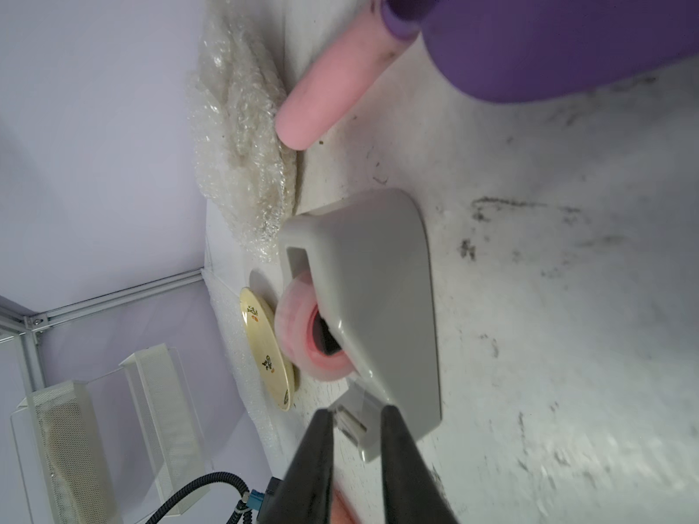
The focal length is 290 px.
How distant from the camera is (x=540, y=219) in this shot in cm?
9.1

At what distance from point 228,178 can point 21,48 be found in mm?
226

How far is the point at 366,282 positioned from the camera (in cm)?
12.0

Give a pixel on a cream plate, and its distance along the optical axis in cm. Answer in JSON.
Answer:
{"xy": [267, 349], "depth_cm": 43.2}

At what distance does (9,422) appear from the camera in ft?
2.14

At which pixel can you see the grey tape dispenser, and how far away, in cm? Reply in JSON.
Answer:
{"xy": [375, 295], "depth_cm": 12.3}

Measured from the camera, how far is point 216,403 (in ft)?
2.73

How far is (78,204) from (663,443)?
0.63 meters

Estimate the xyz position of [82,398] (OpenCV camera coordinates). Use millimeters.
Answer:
(-582, 276, 649)

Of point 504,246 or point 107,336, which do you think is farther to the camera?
point 107,336

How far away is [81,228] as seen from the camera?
49.8 centimetres

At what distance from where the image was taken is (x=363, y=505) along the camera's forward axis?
28.7cm

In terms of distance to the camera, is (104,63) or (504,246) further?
(104,63)

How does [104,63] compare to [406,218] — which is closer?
[406,218]

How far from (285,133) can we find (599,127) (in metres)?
0.14

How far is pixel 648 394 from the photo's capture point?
8.0cm

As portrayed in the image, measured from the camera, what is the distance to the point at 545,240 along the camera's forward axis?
0.09 meters

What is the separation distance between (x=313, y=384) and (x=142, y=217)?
17.73 inches

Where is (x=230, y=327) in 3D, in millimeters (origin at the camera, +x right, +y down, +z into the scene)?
(-269, 137, 671)
